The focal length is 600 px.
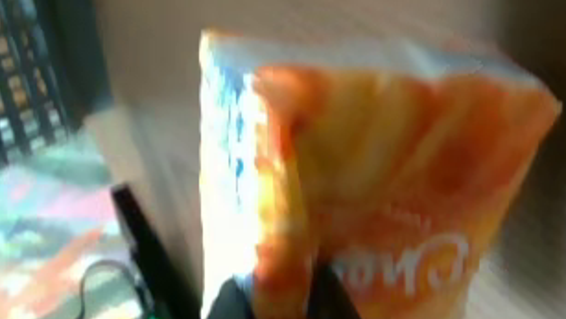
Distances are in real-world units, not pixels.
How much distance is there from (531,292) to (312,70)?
0.238 ft

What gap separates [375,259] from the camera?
0.097 m

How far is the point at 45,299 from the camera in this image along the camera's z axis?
3.815 feet

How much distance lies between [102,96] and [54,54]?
0.203 feet

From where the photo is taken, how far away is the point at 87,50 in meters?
0.494

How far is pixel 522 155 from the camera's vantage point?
0.096m

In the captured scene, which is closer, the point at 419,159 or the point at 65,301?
the point at 419,159

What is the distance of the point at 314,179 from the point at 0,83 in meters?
0.456

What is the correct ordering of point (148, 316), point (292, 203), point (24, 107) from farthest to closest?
point (148, 316)
point (24, 107)
point (292, 203)

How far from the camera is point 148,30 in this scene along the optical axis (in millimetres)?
326

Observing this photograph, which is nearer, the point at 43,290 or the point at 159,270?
the point at 159,270

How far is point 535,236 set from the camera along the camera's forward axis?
0.116 meters

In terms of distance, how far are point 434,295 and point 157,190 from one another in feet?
1.301

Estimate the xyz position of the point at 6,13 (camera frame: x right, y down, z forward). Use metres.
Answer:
(-0.213, -0.112, 0.445)

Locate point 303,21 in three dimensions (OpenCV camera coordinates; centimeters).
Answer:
(0.6, -3.9, 16.5)

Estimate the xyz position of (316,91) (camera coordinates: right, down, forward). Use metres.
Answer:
(0.004, -0.009, 0.081)

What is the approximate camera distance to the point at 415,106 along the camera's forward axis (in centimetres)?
8.6

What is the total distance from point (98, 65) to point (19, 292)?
0.784 m

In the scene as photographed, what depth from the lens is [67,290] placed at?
1.169m

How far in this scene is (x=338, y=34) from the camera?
0.151 meters

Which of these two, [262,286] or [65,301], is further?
[65,301]

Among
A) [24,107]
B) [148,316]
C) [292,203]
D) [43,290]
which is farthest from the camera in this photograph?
[43,290]
